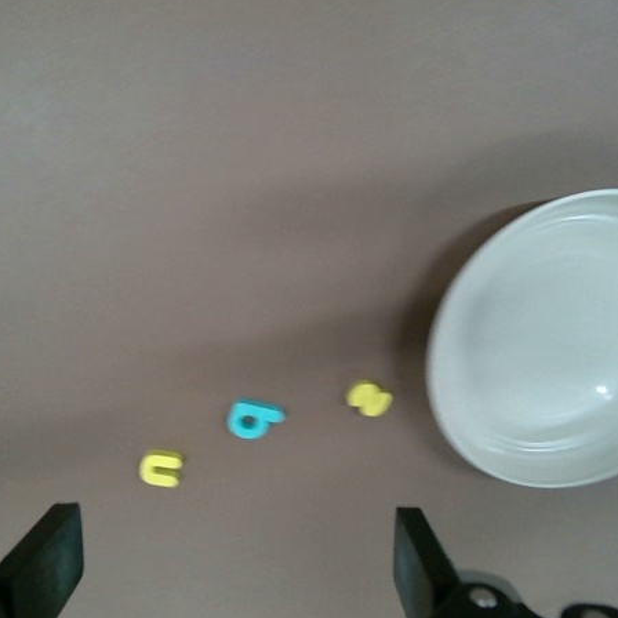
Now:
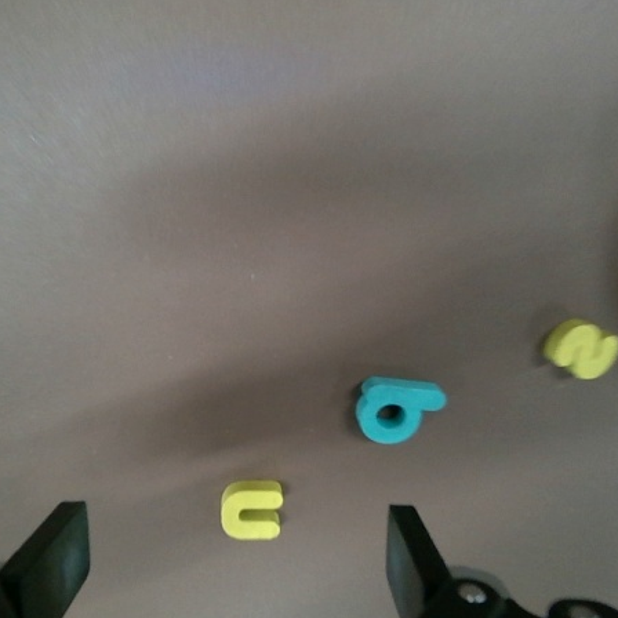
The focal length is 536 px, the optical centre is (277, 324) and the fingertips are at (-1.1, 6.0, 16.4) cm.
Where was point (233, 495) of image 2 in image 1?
[151, 457]
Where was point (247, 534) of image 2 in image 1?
[156, 482]
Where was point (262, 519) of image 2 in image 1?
[167, 474]
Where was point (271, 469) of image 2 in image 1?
[175, 445]
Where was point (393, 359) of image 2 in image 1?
[254, 389]
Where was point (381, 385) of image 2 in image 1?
[244, 403]
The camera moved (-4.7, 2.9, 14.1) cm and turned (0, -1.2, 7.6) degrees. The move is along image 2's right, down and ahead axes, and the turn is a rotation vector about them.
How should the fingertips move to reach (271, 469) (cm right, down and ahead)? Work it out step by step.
In image 1: (175, 445)
Lens distortion: small
Corrected for the turn = (175, 445) rotated by (0, 1.2, -7.6) degrees = (203, 456)
Shift in x = 203 - 271 = -68 px
Pixels from centre = 203 - 277 = -74 px
Depth = (focal length × move right - pixels from centre × move ahead) / shift = (536 × (-4.7) - (-74) × 14.1) / (-68) = (-2519.2 - (-1043.4)) / (-68) = -1475.8 / (-68) = 21.7 cm
Right of the camera = (x - centre x) × depth / focal length = (271 - 277) × 21.7 / 536 = -0.2 cm
Down from the camera = (y - centre y) × depth / focal length = (469 - 324) × 21.7 / 536 = 5.9 cm
Offset = (right, down, depth) - fingertips = (-0.2, 5.9, 21.7) - (-1.1, 6.0, 16.4) = (0.9, -0.1, 5.3) cm
Is that point where the fingertips would close? no
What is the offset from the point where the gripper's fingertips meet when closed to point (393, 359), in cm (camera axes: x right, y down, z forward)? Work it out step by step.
In image 1: (254, 389)
Lens distortion: small
Corrected for the turn = (254, 389) rotated by (0, 1.2, -7.6) degrees = (274, 391)
Shift in x = 274 - 393 = -119 px
Pixels from centre = 274 - 277 = -3 px
Depth = (focal length × move right - pixels from centre × move ahead) / shift = (536 × (-4.7) - (-3) × 14.1) / (-119) = (-2519.2 - (-42.3)) / (-119) = -2476.9 / (-119) = 20.8 cm
Right of the camera = (x - centre x) × depth / focal length = (393 - 277) × 20.8 / 536 = 4.5 cm
Down from the camera = (y - centre y) × depth / focal length = (359 - 324) × 20.8 / 536 = 1.4 cm
Offset = (right, down, depth) - fingertips = (4.5, 1.4, 20.8) - (-1.1, 6.0, 16.4) = (5.6, -4.6, 4.4) cm
Is that point where the fingertips would close? no
